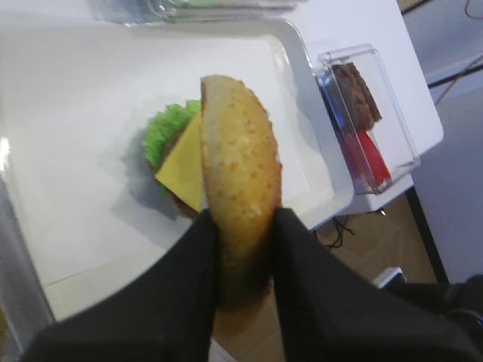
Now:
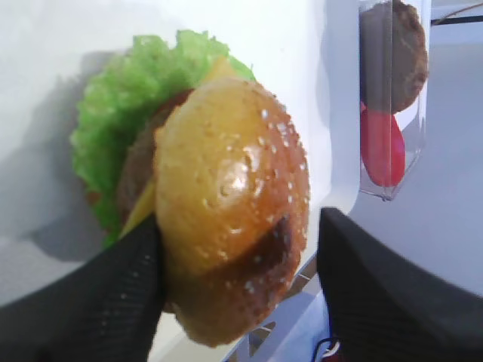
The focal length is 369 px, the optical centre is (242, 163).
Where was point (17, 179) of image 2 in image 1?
[127, 168]
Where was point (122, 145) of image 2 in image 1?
[166, 148]
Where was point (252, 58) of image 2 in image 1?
hidden
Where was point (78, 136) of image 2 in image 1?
[147, 143]
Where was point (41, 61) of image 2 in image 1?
[132, 122]
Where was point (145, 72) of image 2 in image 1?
[173, 118]
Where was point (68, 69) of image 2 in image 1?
[143, 124]
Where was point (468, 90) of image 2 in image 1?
out of view
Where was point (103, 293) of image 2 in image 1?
on the gripper
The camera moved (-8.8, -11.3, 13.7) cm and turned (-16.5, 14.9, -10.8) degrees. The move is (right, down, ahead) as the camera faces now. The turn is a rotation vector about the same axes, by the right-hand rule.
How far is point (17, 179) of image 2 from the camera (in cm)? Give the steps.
Match in image 1: (127, 168)
Lens distortion: small
Without the rotation = (127, 168) rotated by (16.5, -14.9, 10.8) degrees = (12, 16)
Parallax in y = 16 − 179 = -163 px
Pixels from centre = 16 − 163 = -147 px
Depth = (focal length × move down − pixels from centre × move ahead) ÷ parallax = (369 × (-11.3) − (-147) × 13.7) ÷ (-163) = (-4169.7 − (-2013.9)) ÷ (-163) = -2155.8 ÷ (-163) = 13.2 cm
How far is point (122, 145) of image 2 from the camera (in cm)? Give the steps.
Match in image 1: (166, 148)
Lens distortion: small
Without the rotation = (166, 148) rotated by (16.5, -14.9, 10.8) degrees = (65, 3)
Parallax in y = 3 − 145 = -142 px
Pixels from centre = 3 − 163 = -160 px
Depth = (focal length × move down − pixels from centre × move ahead) ÷ parallax = (369 × (-11.3) − (-160) × 13.7) ÷ (-142) = (-4169.7 − (-2192)) ÷ (-142) = -1977.7 ÷ (-142) = 13.9 cm
